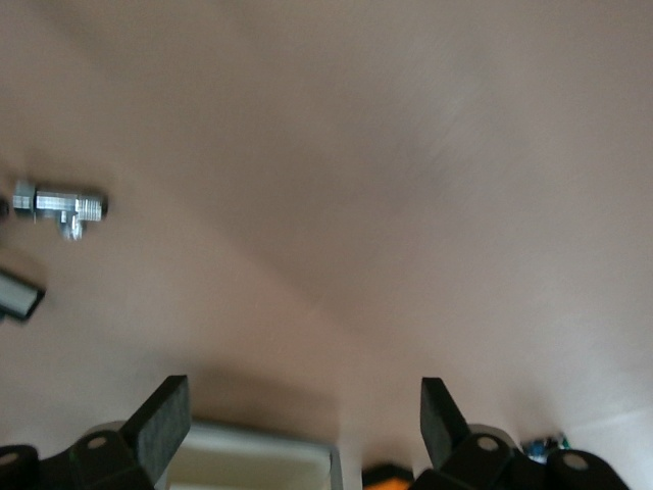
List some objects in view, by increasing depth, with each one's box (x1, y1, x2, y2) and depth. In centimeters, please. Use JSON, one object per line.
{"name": "silver metal pipe fitting", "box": [13, 181, 108, 241], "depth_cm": 29.2}
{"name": "white tray", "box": [167, 423, 342, 490], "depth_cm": 56.6}

